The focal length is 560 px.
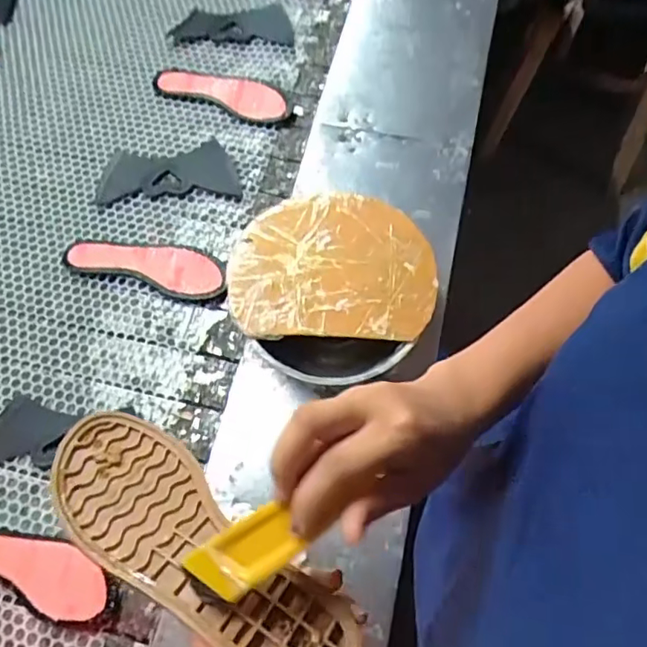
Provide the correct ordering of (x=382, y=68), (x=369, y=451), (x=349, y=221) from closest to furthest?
(x=369, y=451) → (x=349, y=221) → (x=382, y=68)

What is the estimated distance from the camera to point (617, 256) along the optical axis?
39.8 centimetres

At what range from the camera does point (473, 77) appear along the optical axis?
0.90 m

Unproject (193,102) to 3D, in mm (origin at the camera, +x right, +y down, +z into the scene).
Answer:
(-210, -358, 906)

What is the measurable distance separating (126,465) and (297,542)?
15.8 centimetres

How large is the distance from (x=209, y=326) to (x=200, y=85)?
423 millimetres

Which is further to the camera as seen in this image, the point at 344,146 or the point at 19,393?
the point at 344,146

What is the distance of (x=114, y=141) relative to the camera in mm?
886

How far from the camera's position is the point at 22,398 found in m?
0.72

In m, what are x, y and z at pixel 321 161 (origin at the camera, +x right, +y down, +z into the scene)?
(-0.003, -0.239, 0.825)

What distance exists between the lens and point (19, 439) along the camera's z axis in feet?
2.29

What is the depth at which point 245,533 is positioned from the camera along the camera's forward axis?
30.8 cm

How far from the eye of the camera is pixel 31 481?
67.5 cm

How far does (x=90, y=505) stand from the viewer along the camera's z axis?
36.2 cm

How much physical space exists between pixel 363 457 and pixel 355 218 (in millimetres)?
462

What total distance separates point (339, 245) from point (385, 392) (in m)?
0.40

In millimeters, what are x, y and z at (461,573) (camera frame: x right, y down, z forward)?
(86, 155, 349)

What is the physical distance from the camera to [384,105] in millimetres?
890

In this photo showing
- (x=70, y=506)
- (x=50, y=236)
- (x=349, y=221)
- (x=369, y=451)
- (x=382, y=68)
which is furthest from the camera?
(x=382, y=68)

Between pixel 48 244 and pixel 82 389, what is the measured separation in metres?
0.24

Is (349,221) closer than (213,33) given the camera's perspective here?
Yes

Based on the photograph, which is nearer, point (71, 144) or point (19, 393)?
point (19, 393)

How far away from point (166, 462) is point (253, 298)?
29.1 centimetres
